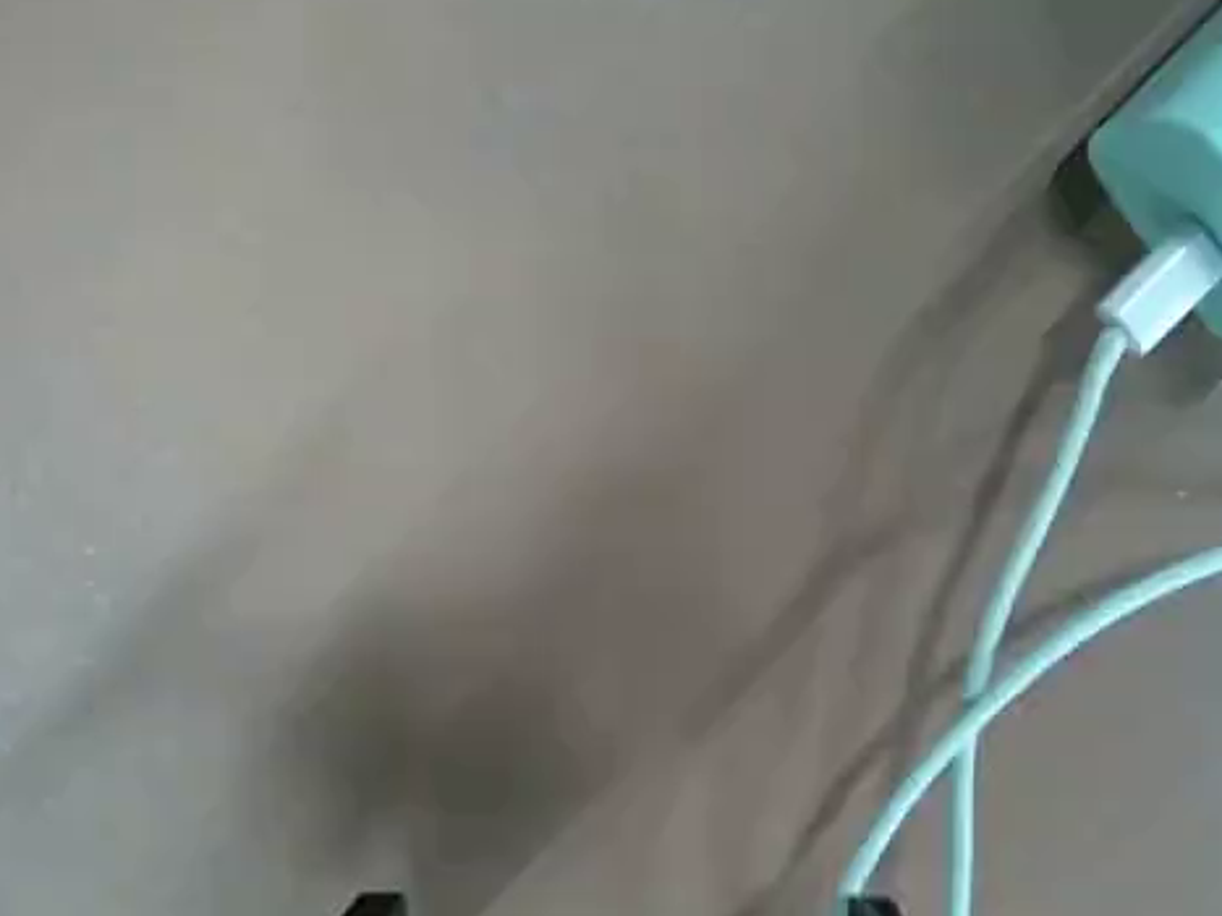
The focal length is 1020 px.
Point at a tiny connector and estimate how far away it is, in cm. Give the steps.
Pixel: (1184, 268)
Edges: (1121, 330), (1210, 241)
Apparent size = √((1210 − 1121)² + (330 − 241)²) = 126 px
Real size ≈ 1.7 cm
Depth = focal length × real size / apparent size = 1020 × 1.7 / 126 = 13.8 cm
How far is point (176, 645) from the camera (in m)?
0.146
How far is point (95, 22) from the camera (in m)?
0.124
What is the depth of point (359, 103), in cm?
13.1
